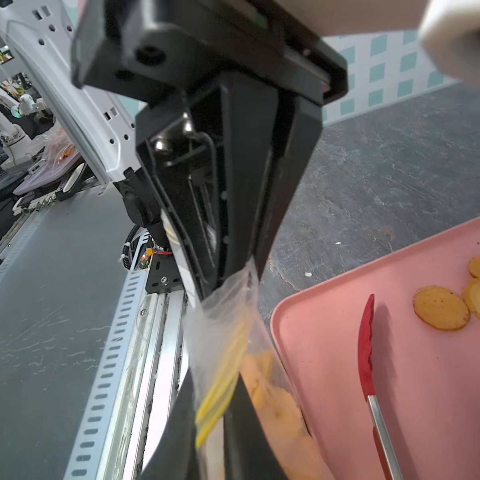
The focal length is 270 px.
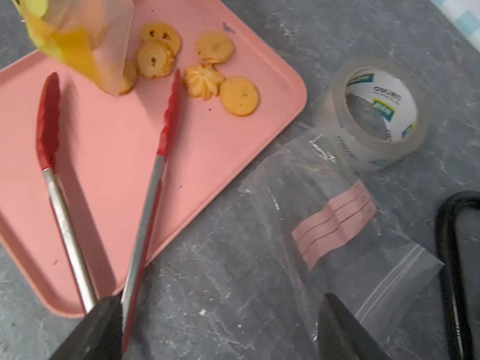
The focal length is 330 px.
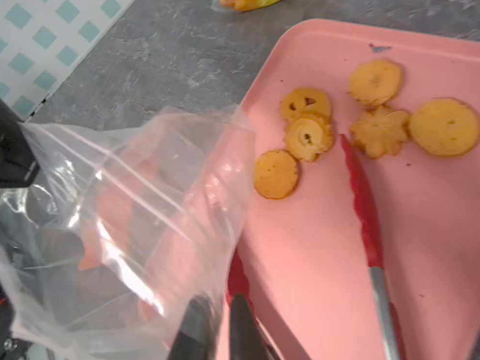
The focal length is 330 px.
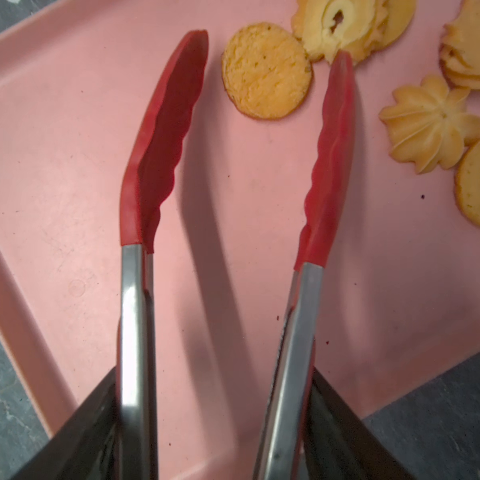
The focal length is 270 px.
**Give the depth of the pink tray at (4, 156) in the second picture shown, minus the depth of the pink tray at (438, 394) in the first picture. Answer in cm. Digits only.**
7.1

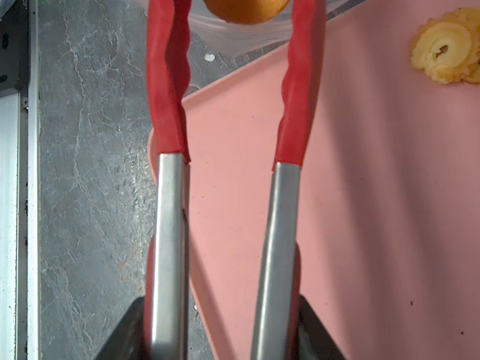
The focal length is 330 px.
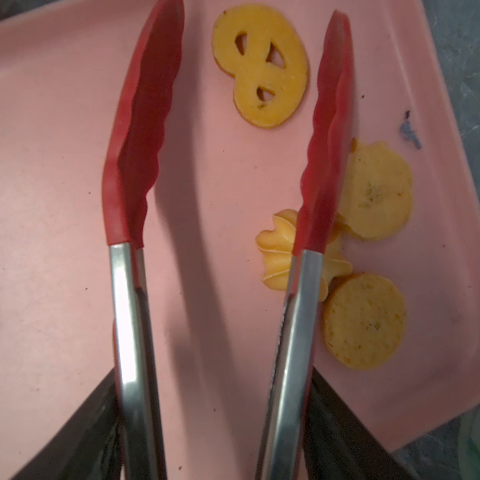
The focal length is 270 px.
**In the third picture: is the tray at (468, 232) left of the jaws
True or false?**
false

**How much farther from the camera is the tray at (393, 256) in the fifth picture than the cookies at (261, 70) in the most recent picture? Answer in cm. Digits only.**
7.9

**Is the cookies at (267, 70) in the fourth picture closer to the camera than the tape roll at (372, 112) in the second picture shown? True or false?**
true

